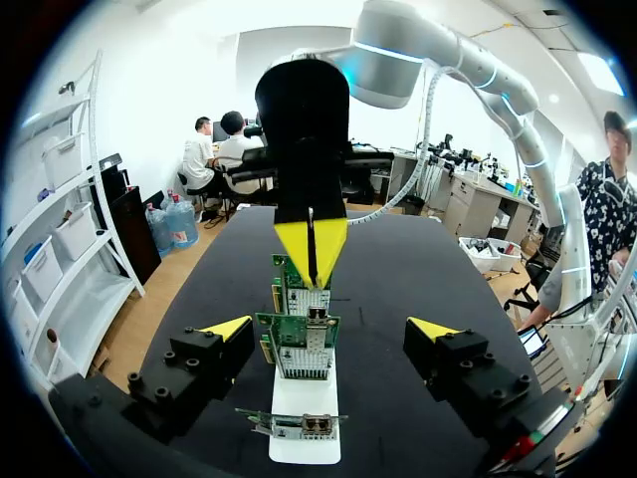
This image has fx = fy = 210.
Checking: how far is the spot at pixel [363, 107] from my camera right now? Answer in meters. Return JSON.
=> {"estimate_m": 2.33}
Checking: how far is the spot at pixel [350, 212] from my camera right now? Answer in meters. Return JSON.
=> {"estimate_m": 0.66}
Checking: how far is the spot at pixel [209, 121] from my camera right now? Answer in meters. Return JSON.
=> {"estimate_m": 1.77}
